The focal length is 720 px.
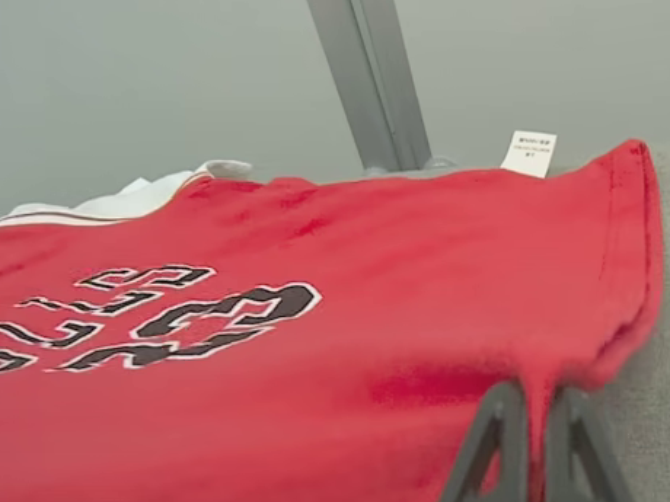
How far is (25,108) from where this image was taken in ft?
2.826

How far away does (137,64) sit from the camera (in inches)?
31.49

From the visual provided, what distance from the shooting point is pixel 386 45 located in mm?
725

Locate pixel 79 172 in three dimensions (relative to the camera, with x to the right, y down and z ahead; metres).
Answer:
(-0.273, -0.082, 0.892)

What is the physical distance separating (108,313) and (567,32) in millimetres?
505

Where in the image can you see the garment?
[160, 406]

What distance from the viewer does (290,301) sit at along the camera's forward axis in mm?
302

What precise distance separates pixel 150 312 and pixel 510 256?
159mm

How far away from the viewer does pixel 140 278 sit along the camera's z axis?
38.6cm

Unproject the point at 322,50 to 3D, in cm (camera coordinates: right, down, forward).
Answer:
(-0.8, -19.2, 74.3)

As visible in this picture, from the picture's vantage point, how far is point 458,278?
10.80 inches

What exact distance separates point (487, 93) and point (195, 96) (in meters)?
0.296

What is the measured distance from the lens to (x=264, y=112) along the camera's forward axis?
2.608ft

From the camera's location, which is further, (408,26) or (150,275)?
(408,26)

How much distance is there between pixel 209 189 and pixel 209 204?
1.0 centimetres

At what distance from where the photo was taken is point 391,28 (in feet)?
2.341
